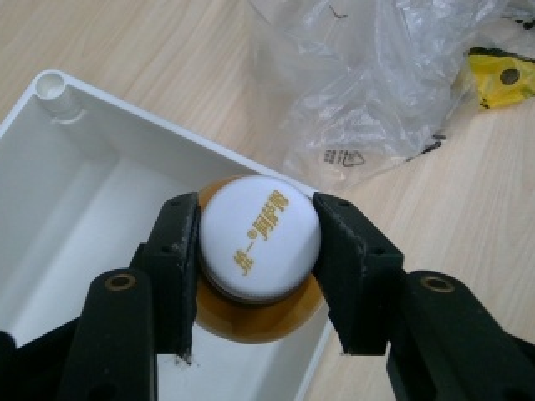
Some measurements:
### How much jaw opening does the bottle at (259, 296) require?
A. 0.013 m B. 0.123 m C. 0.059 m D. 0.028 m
D

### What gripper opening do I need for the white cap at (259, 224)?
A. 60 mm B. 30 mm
B

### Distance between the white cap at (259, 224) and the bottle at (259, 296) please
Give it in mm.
17 mm

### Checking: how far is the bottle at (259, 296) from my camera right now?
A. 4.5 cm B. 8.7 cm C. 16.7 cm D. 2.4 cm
B

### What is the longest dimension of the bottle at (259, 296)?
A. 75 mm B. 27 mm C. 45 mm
C

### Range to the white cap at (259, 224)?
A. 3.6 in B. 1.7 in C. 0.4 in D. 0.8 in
A

